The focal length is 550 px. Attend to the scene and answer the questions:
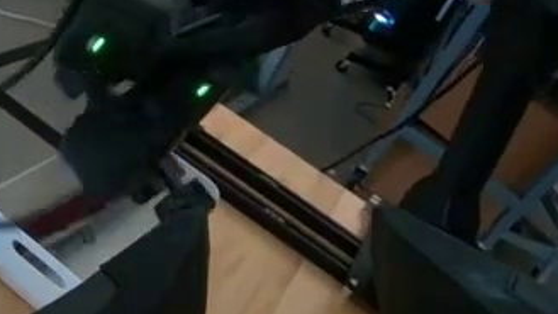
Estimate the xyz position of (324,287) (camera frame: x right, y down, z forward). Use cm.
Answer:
(5.3, 15.4, 65.8)

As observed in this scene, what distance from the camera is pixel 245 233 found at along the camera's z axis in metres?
0.665

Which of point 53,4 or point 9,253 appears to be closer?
point 9,253

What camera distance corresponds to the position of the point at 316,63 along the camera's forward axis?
335.8 cm

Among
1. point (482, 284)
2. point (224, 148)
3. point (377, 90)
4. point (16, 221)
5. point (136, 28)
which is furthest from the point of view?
point (377, 90)

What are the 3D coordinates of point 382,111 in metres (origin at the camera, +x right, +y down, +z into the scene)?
(0.604, -0.272, 3.268)

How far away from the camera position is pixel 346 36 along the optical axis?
145.49 inches

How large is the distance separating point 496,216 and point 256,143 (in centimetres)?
177.7

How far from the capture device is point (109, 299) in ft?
0.217

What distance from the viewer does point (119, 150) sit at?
40.6cm

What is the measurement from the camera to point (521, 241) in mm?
2526

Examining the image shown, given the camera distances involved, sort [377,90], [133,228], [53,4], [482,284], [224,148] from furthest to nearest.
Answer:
1. [377,90]
2. [53,4]
3. [224,148]
4. [133,228]
5. [482,284]

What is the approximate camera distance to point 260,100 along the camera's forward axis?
2714 mm

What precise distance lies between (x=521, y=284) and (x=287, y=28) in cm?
32.5

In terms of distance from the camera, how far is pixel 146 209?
0.602m

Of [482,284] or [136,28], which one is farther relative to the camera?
[136,28]

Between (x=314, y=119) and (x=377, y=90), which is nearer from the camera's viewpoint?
(x=314, y=119)

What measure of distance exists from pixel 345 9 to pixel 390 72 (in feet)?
10.528

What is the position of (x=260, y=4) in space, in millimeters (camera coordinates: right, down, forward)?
(-13, -103, 366)

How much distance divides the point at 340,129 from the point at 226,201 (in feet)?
7.199

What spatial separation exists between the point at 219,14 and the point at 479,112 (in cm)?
28.3

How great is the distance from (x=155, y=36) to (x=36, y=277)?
0.757 feet

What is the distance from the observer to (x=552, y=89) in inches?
86.76
